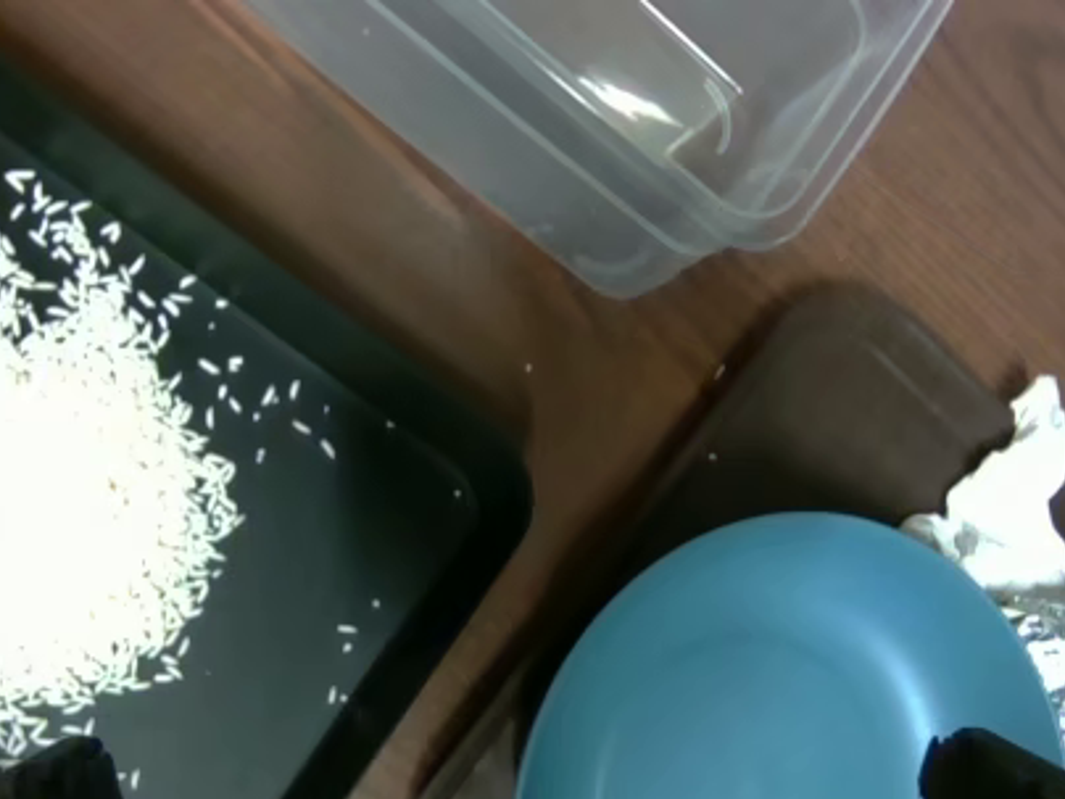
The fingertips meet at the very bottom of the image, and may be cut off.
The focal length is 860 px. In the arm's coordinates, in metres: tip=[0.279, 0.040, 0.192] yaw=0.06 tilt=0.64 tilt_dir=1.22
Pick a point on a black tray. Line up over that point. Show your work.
Black tray: pixel (386, 526)
Where the gripper would land: (344, 649)
Error right in the image ~ 0.013 m
Error up in the image ~ 0.041 m
Image right, in the arm's axes = (cos(yaw), sin(yaw)) = (cos(0.06), sin(0.06)) = (0.998, 0.060)
Image up, in the arm's axes = (-sin(yaw), cos(yaw)) = (-0.060, 0.998)
Move = error right * image right + error up * image up = 0.013 * (0.998, 0.060) + 0.041 * (-0.060, 0.998) = (0.011, 0.042) m
Goal = tip + move = (0.279, 0.040) + (0.011, 0.042) = (0.290, 0.082) m
Distance to move = sqrt(0.011**2 + 0.042**2) = 0.043 m
Lined up already (within 0.02 m)? 0.043 >= 0.02, so no
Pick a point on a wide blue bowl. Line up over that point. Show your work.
Wide blue bowl: pixel (802, 650)
Where the gripper would land: (344, 649)
Error right in the image ~ 0.170 m
Error up in the image ~ -0.002 m
Image right, in the arm's axes = (cos(yaw), sin(yaw)) = (cos(0.06), sin(0.06)) = (0.998, 0.060)
Image up, in the arm's axes = (-sin(yaw), cos(yaw)) = (-0.060, 0.998)
Move = error right * image right + error up * image up = 0.170 * (0.998, 0.060) + (-0.002) * (-0.060, 0.998) = (0.170, 0.008) m
Goal = tip + move = (0.279, 0.040) + (0.170, 0.008) = (0.449, 0.048) m
Distance to move = sqrt(0.170**2 + 0.008**2) = 0.170 m
Lined up already (within 0.02 m)? 0.170 >= 0.02, so no
